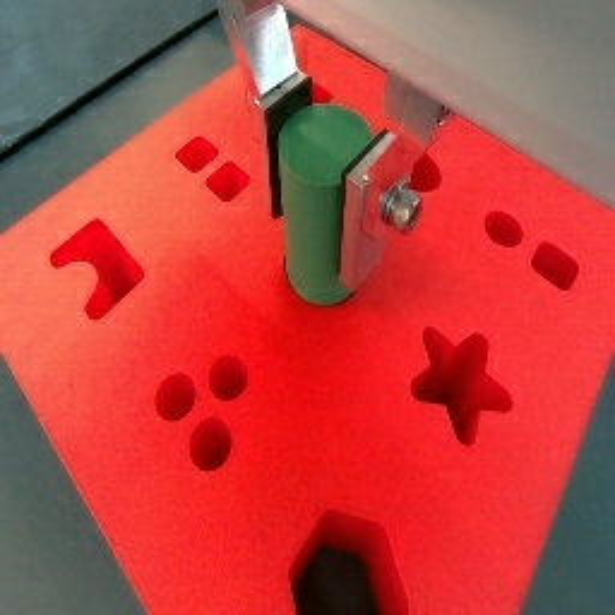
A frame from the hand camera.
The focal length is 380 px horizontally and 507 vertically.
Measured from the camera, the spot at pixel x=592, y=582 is 6.2 in away.
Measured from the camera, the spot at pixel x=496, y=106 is 2.7 in away.
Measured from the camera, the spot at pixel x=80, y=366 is 5.6 in away.
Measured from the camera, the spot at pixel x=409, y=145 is 4.4 in away.
